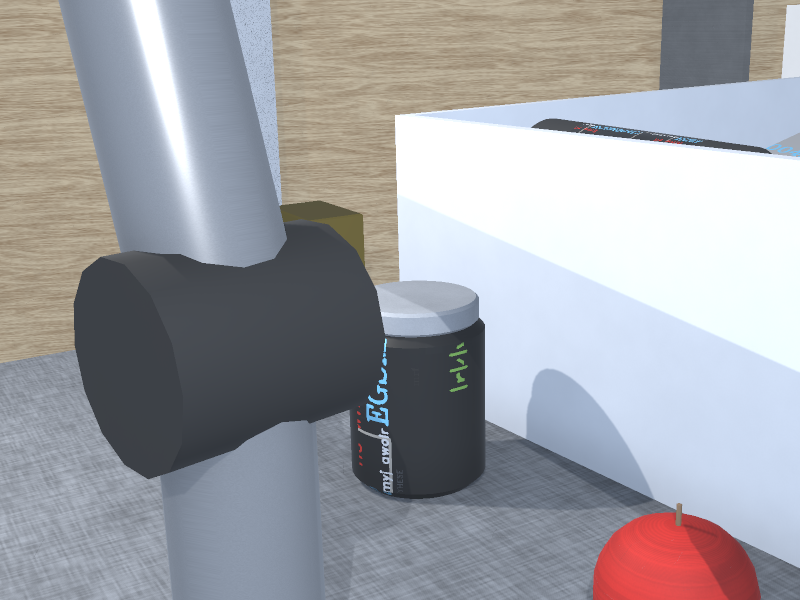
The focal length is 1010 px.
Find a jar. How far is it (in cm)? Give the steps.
Pixel: (424, 394)
Endpoints: (417, 281), (417, 498)
Size in the image = 498 - 281 = 217 px
Physical size ~ 14.1 cm
Depth = focal length * physical size / size in the image = 1010 * 14.1 / 217 = 65.6 cm
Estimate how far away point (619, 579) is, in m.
0.450
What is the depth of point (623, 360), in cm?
63.1
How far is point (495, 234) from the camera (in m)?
0.712
